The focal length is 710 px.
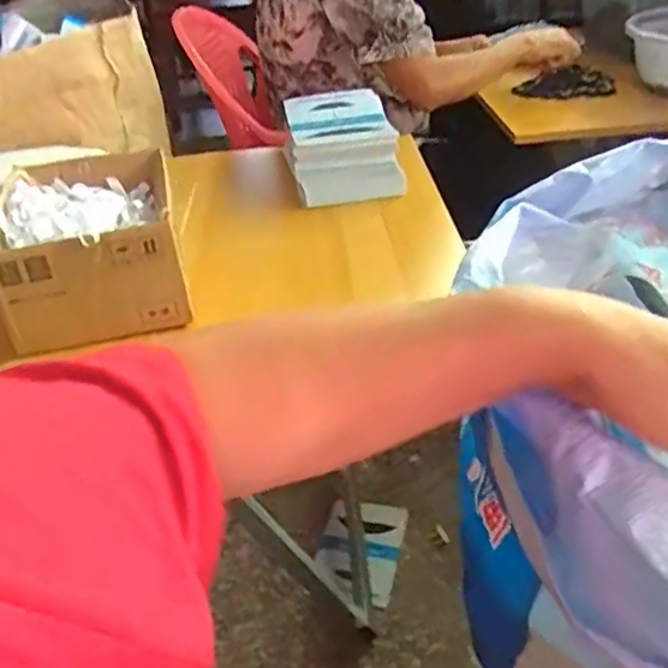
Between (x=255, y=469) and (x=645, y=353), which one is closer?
(x=645, y=353)

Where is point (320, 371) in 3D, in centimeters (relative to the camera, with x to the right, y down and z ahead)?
(-0.6, 1.5, 28.7)

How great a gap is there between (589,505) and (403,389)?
89 mm

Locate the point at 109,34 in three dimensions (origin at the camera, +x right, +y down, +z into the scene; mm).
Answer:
(-321, -430, 1024)

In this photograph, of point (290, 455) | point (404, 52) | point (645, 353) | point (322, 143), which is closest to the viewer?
point (645, 353)

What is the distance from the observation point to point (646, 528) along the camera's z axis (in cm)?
27.4

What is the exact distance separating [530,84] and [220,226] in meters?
0.783

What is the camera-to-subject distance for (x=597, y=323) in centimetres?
26.8

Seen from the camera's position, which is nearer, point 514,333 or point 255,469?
point 514,333

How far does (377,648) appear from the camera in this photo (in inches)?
38.33

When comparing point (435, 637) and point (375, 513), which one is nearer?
point (435, 637)

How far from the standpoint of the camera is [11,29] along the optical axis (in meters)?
1.053

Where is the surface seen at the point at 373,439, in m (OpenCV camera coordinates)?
(0.017, 0.046, 0.311)

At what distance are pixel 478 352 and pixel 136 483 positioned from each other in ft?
0.457

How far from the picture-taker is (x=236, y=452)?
0.296 m

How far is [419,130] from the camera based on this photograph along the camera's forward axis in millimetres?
1404

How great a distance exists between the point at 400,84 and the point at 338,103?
275 mm

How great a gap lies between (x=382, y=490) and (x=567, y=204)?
880mm

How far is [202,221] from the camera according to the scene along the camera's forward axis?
948mm

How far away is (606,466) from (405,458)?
997 millimetres

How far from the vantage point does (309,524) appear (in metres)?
1.223

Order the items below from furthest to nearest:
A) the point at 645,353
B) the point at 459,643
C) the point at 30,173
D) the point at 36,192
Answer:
the point at 459,643, the point at 30,173, the point at 36,192, the point at 645,353

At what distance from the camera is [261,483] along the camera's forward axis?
0.315m
